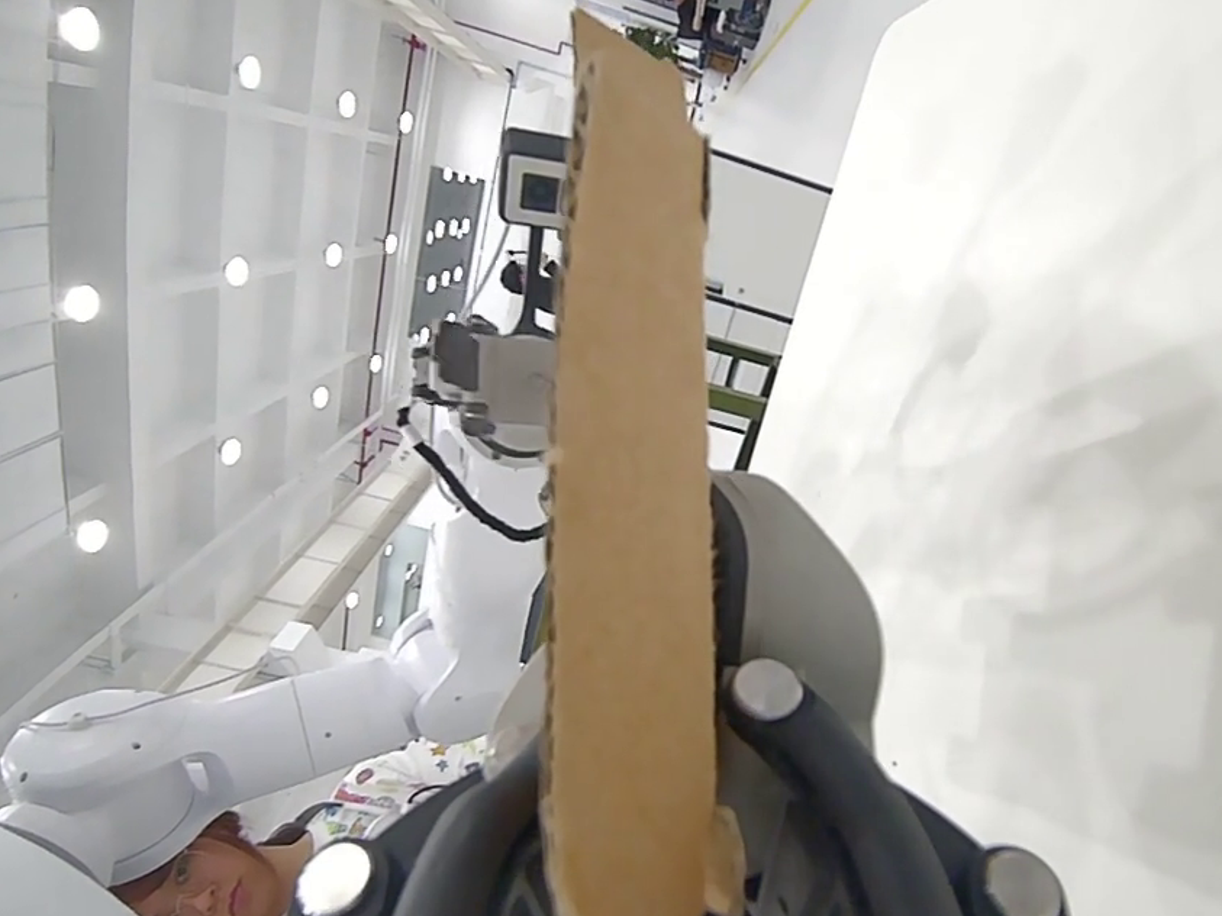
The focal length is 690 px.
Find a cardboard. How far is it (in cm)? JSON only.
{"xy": [641, 851], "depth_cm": 7.2}
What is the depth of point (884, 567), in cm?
38.3
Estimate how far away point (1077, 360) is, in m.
0.254
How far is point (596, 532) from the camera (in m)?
0.077
